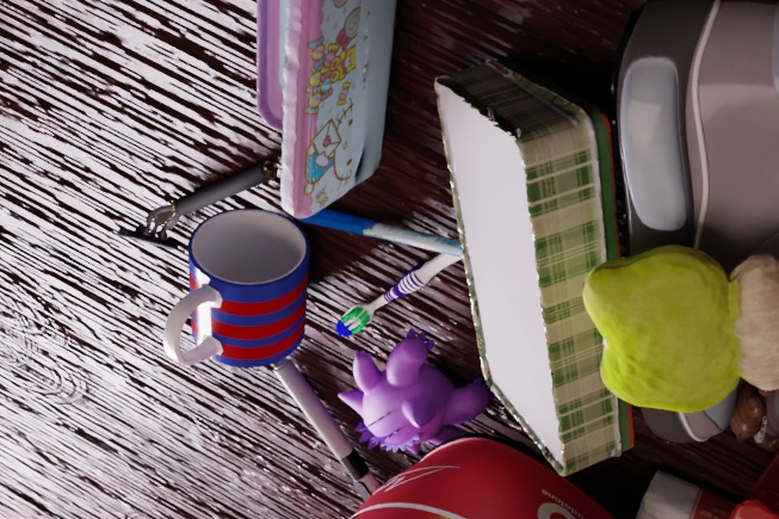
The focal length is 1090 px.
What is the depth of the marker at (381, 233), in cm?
66.8
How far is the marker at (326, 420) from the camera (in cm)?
83.0
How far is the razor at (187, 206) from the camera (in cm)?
73.0
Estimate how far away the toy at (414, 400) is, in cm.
74.0
